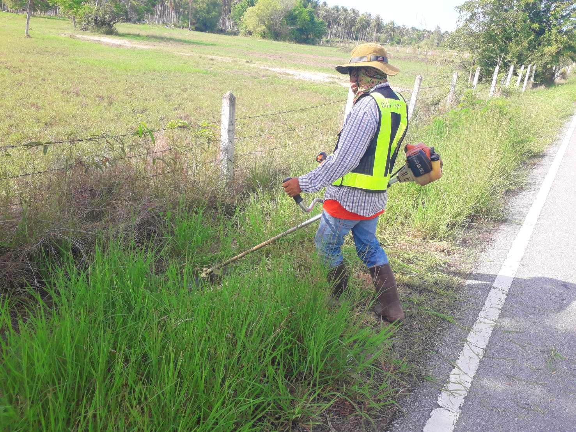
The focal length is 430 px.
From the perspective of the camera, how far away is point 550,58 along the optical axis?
80.5 ft

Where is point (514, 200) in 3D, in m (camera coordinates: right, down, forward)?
(3.28, -0.22, 6.20)

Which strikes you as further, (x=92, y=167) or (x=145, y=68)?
(x=145, y=68)

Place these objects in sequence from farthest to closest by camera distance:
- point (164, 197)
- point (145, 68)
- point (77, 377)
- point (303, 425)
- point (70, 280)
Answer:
point (145, 68)
point (164, 197)
point (70, 280)
point (303, 425)
point (77, 377)

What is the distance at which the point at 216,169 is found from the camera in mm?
4703

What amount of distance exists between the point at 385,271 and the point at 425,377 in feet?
2.58

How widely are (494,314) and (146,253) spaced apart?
2.87 meters

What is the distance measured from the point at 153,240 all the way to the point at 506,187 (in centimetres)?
522

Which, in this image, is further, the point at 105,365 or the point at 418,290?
the point at 418,290

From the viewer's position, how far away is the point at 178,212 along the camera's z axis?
3.94 meters

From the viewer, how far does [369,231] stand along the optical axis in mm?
3152

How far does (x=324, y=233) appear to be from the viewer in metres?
3.13

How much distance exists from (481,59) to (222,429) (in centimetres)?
2389

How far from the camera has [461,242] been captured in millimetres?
4734

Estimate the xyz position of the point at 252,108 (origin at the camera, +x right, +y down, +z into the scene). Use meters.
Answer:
(-1.18, -3.62, 14.34)

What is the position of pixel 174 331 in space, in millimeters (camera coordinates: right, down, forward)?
(-566, 578, 2137)

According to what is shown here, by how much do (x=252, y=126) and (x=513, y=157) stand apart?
5.64 meters

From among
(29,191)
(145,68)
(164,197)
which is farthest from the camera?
(145,68)

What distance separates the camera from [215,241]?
387 centimetres

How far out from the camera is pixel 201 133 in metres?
4.75

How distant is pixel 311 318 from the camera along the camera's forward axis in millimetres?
2445

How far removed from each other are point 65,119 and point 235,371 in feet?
31.6
